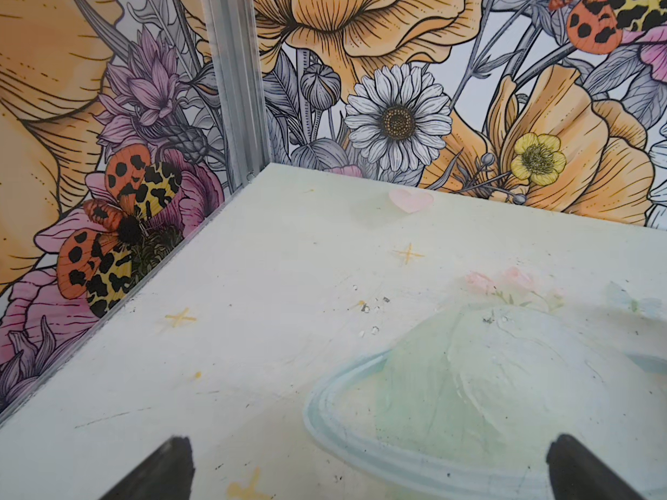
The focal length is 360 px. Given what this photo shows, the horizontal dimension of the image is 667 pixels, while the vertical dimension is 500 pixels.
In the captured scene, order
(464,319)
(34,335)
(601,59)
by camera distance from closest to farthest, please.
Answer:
(464,319), (34,335), (601,59)

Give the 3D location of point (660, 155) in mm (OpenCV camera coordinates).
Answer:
(347, -94, 351)

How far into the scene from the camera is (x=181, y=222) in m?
0.428

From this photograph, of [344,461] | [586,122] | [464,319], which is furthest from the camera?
[586,122]

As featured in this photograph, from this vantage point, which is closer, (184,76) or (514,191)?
(184,76)

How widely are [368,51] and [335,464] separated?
38.0 centimetres

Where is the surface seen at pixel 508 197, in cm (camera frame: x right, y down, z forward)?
(21.9, -6.2, 43.4)

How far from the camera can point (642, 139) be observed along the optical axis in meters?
0.350

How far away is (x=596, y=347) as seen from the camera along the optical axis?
0.825ft

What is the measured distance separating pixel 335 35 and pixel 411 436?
0.385 meters

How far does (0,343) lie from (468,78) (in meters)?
0.455

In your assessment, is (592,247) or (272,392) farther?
(592,247)

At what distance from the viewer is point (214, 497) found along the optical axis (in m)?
0.195

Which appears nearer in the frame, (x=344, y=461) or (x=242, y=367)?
(x=344, y=461)

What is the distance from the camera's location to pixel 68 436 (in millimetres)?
224

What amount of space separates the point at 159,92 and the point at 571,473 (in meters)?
0.407

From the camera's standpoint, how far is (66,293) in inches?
12.48

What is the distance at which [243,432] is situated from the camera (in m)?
0.220

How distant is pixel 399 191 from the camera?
16.77 inches

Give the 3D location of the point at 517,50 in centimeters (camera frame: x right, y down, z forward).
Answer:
(18.8, -19.0, 35.3)

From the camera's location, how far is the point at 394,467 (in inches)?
7.83

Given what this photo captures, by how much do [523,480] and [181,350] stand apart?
0.228 m

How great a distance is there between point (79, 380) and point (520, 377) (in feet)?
0.945
